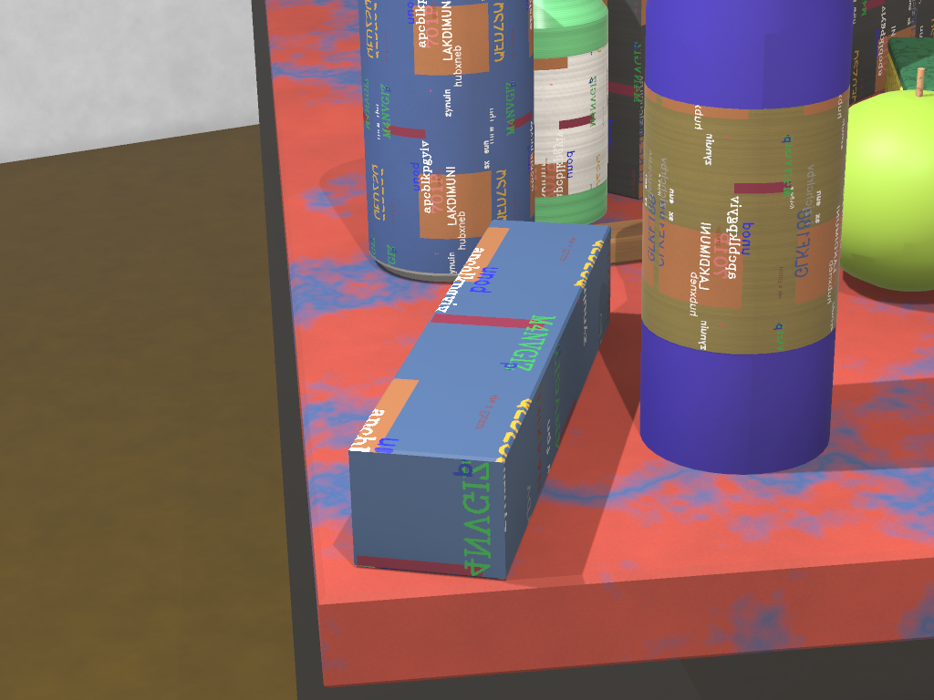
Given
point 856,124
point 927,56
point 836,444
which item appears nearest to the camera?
point 836,444

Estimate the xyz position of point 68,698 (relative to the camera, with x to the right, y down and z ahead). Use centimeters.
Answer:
(-44.8, 39.3, 218.6)

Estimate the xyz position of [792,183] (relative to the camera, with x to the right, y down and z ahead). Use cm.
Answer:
(9.3, -4.8, 55.7)

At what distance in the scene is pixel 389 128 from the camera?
0.728 meters

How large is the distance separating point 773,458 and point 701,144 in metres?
0.102

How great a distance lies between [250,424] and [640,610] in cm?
233.2

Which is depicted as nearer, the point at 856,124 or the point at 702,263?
the point at 702,263

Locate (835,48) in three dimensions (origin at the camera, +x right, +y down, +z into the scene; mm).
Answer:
(104, -85, 550)

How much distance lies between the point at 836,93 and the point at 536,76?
23.2 cm

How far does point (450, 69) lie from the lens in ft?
2.331

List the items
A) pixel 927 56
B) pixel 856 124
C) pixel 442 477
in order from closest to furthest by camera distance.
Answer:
pixel 442 477 < pixel 856 124 < pixel 927 56

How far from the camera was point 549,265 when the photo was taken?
0.656m

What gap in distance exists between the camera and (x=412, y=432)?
1.764ft

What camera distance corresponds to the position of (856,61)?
95.3 centimetres

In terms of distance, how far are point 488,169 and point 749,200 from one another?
0.619ft

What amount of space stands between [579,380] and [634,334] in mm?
59

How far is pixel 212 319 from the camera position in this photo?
3.225m

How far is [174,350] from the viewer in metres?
3.107

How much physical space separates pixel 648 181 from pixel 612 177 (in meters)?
0.259

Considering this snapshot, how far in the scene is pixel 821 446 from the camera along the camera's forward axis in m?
0.603

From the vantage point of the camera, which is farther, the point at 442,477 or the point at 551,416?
the point at 551,416

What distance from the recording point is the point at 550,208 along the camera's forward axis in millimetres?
794

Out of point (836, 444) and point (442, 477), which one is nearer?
point (442, 477)
